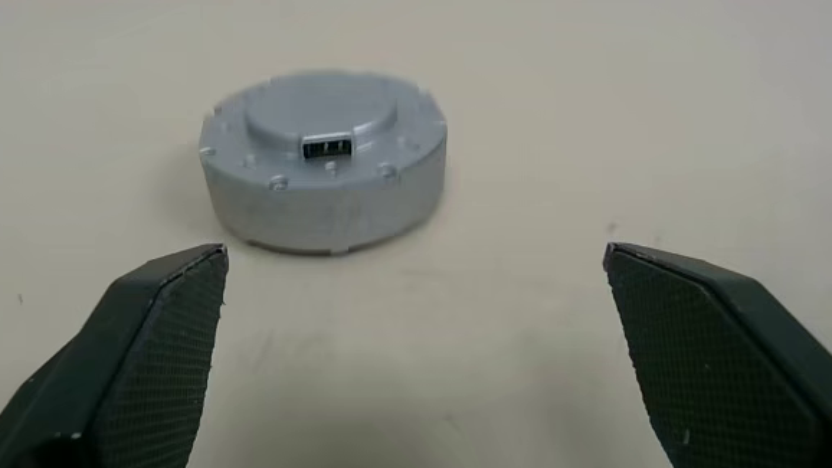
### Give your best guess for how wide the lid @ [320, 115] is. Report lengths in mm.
Something like 79 millimetres.

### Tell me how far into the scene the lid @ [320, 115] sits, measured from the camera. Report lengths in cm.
18.3 centimetres or so.

